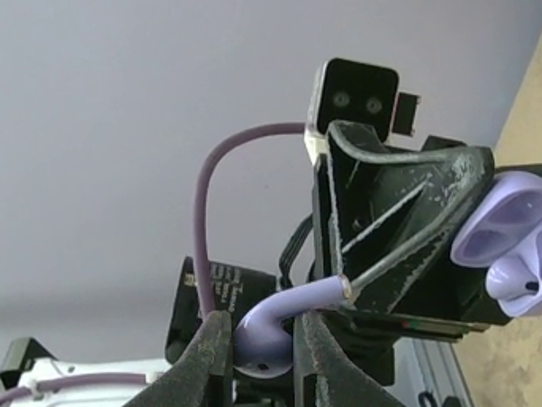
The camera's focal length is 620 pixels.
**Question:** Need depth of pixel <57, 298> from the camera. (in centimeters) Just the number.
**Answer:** 80.7

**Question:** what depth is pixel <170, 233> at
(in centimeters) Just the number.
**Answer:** 75.8

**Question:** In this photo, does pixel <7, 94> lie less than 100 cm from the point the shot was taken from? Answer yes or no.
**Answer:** yes

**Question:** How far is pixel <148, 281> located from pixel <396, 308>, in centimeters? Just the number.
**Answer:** 58.7

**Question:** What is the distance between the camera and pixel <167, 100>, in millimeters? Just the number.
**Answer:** 685

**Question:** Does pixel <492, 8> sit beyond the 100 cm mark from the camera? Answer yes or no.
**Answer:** no

